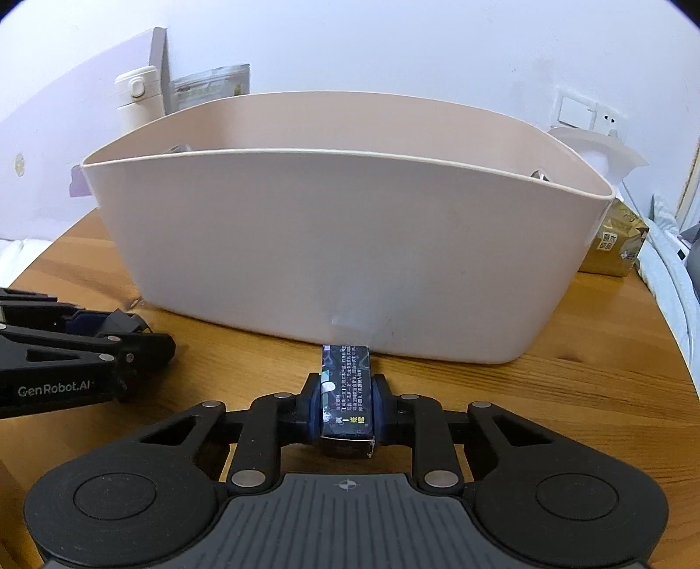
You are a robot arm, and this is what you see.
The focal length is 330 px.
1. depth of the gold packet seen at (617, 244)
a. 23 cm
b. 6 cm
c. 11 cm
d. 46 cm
a
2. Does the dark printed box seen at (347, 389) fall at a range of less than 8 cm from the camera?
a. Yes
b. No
b
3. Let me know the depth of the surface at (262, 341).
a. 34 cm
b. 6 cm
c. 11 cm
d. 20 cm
d
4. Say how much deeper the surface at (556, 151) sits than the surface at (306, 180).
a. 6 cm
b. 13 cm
a
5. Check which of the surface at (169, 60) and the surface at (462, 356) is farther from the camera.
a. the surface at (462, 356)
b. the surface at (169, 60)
b
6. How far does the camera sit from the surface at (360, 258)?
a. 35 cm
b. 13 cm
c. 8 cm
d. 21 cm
b
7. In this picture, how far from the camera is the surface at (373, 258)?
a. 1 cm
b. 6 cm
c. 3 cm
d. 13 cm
d
